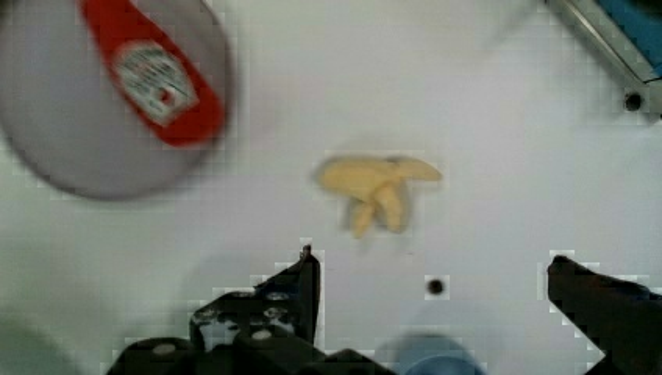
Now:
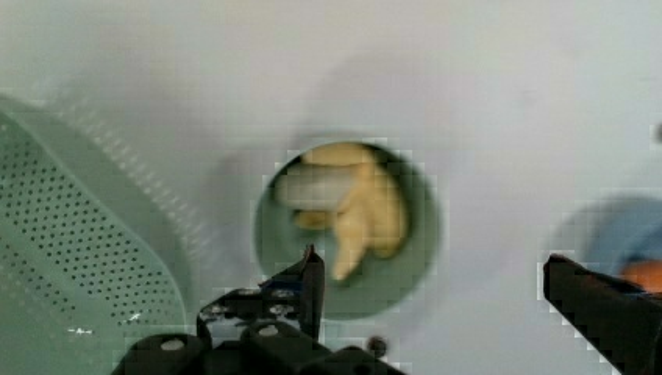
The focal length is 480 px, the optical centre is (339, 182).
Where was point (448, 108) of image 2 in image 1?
out of view
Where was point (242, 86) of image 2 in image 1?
out of view
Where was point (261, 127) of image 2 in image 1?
out of view
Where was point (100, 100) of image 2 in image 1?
out of view
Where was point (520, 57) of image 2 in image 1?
out of view
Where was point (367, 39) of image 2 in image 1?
out of view
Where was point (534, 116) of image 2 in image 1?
out of view
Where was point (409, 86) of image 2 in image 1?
out of view
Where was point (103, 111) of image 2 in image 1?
out of view
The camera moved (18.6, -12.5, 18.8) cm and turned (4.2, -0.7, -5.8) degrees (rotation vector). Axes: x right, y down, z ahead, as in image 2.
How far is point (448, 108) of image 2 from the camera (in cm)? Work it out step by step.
Same point in image 1: out of view, so can't triangulate
Depth by eye ≈ 35.3 cm
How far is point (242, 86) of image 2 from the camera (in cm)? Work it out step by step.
Same point in image 1: out of view, so can't triangulate
Depth by eye ≈ 34.1 cm
